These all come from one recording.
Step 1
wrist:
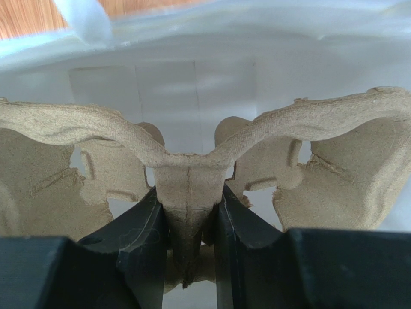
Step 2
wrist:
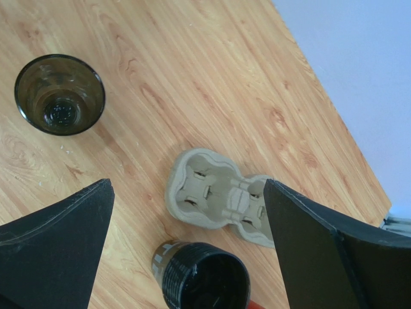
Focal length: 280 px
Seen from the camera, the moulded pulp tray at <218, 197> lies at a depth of 417 mm.
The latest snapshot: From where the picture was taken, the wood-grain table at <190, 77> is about 464 mm away.
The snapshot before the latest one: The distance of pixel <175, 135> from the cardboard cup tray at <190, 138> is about 19 mm.
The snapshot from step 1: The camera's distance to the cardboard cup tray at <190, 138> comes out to 335 mm.
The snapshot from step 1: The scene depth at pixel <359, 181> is 139 mm.
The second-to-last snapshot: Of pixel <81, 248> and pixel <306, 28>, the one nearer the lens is pixel <81, 248>.
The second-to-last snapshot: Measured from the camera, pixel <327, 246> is 34 mm away.
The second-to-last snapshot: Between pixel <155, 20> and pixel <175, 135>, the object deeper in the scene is pixel <175, 135>.
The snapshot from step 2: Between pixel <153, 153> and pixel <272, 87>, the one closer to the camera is pixel <153, 153>.
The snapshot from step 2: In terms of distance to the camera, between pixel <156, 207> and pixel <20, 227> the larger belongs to pixel <156, 207>.
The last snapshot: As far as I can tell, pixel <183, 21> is 469 mm from the camera.
